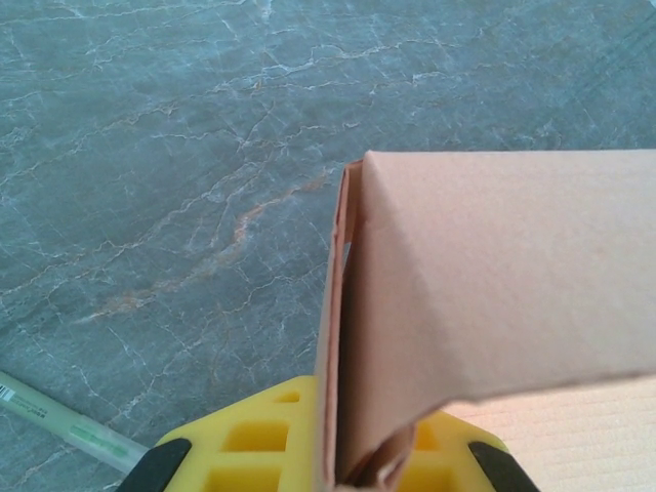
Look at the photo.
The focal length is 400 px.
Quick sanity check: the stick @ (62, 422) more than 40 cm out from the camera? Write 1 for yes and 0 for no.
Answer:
0
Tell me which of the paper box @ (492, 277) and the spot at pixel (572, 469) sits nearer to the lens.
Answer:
paper box @ (492, 277)
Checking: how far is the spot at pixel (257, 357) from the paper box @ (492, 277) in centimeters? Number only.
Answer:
18.2
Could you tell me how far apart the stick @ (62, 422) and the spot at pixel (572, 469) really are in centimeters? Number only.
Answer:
20.6
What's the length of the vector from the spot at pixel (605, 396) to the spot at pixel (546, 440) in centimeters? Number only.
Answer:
2.9
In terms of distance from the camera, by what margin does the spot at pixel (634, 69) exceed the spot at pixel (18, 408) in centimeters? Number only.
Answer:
31.1
